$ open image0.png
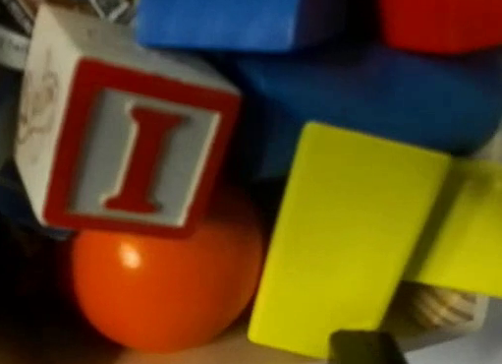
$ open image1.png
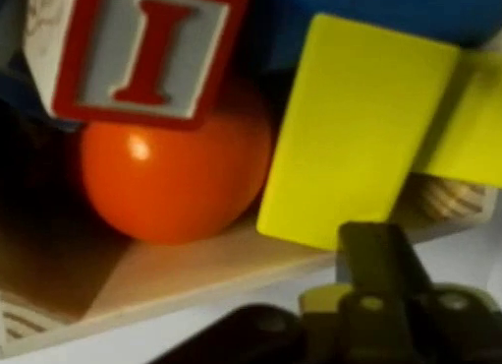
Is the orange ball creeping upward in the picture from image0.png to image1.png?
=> yes
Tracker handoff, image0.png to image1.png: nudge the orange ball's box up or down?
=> up
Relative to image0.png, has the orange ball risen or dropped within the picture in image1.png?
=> risen
